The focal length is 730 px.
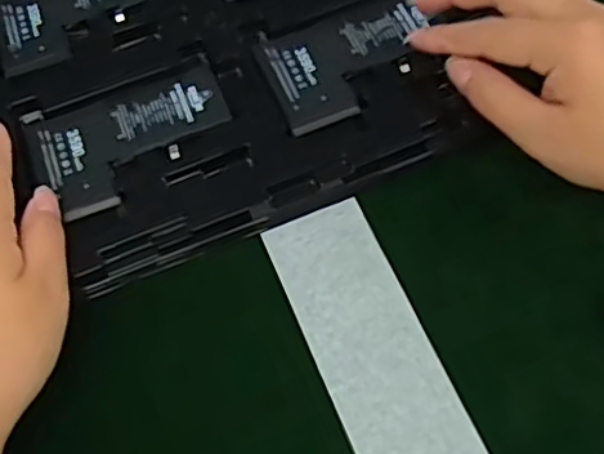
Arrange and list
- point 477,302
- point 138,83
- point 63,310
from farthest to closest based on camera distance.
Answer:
point 138,83 → point 477,302 → point 63,310

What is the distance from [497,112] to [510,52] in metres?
0.03

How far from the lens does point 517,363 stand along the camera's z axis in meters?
0.33

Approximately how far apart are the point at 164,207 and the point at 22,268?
0.234 feet

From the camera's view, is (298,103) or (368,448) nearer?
(368,448)

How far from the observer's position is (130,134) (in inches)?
14.37

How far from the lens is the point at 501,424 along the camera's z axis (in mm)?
324

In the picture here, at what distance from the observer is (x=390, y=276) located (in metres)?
0.35

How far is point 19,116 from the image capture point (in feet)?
1.21

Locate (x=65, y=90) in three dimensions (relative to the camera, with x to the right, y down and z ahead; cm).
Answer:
(-12.7, -7.2, 37.8)

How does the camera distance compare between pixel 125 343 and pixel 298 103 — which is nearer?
pixel 125 343

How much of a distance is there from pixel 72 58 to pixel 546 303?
0.888 feet

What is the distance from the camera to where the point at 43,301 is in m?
0.30

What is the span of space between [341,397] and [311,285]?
0.171ft

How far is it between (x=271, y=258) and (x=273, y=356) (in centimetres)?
4.6

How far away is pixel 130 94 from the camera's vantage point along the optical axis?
0.38 m

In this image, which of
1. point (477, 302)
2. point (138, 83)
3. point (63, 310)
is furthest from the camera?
point (138, 83)

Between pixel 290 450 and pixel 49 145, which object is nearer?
pixel 290 450

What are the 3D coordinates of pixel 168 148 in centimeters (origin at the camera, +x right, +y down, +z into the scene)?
(-6.8, -3.9, 36.2)

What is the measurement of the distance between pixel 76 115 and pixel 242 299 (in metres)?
0.13

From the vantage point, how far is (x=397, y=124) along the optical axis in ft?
1.18

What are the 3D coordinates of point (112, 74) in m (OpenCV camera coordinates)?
(-0.102, -0.082, 0.383)

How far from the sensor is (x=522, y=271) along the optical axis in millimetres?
349
